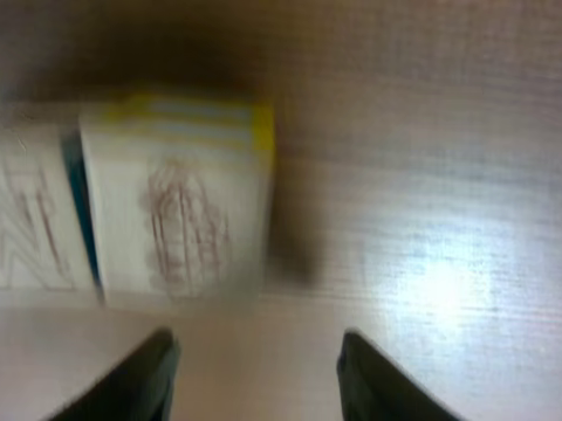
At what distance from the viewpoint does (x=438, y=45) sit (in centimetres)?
7.9

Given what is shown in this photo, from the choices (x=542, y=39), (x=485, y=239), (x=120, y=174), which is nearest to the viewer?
(x=120, y=174)

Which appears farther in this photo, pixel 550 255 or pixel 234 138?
pixel 550 255

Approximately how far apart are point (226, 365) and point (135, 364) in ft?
0.18

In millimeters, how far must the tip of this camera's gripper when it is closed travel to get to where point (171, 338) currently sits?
21

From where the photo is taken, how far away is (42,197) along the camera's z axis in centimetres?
5.9

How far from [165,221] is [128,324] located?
0.211 feet

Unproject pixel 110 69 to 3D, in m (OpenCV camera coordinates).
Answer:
(-0.037, -0.030, 0.079)

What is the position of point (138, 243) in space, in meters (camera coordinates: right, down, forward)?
(-0.025, 0.006, 0.064)

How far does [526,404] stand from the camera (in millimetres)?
130

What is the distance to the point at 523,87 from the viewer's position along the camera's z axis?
8.3 cm

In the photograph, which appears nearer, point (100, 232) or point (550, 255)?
point (100, 232)

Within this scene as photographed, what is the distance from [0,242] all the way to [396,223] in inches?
3.35

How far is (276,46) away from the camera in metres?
0.08

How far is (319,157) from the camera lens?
0.292ft

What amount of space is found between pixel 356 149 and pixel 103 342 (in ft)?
0.31

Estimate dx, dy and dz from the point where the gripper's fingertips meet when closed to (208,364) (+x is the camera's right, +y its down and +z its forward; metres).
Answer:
(-0.016, 0.015, 0.025)

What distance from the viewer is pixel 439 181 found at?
9.2 centimetres

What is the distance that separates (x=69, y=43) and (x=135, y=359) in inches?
2.61

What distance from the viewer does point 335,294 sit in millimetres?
107

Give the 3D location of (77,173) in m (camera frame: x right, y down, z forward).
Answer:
(-0.032, -0.006, 0.058)

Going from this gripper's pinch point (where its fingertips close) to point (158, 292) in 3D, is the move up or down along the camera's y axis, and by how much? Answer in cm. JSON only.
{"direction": "up", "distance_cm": 1.9}

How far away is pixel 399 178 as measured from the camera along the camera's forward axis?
0.09 metres

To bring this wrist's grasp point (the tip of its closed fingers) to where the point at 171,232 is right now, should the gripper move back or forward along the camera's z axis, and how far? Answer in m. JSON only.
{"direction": "back", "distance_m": 0.031}

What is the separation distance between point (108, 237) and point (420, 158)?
0.227ft

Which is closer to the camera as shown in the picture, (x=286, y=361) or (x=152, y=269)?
(x=152, y=269)

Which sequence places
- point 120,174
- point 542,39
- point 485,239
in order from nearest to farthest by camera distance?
point 120,174 → point 542,39 → point 485,239
